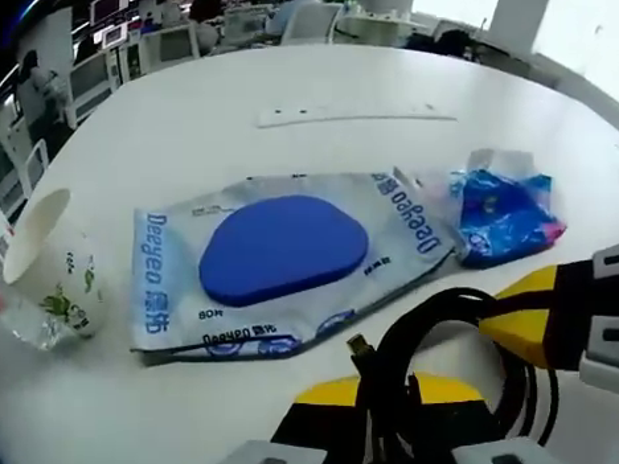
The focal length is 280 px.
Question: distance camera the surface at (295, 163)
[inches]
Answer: Depth: 10.5 in.

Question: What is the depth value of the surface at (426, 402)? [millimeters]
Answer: 69 mm, roughly.

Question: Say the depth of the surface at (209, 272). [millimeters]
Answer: It's 165 mm away.

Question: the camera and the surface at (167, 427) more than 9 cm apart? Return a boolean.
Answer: True

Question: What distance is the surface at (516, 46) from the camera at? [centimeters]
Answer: The camera is 172.6 cm from the surface at (516, 46).

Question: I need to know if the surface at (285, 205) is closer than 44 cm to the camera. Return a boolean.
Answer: True

